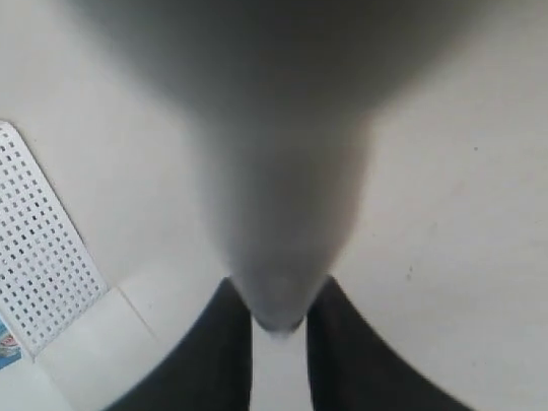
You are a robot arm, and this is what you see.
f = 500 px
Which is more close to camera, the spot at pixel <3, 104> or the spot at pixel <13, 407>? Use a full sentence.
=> Looking at the spot at pixel <3, 104> and the spot at pixel <13, 407>, what sits nearer the lens is the spot at pixel <3, 104>.
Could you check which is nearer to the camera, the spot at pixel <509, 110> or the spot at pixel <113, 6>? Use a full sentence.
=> From the camera's viewpoint, the closer of the spot at pixel <509, 110> and the spot at pixel <113, 6> is the spot at pixel <509, 110>.
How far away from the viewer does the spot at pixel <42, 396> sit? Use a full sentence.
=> The estimated depth of the spot at pixel <42, 396> from the camera is 1269 mm.
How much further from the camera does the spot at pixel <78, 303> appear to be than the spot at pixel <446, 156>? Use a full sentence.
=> The extra depth of the spot at pixel <78, 303> over the spot at pixel <446, 156> is 340 mm.
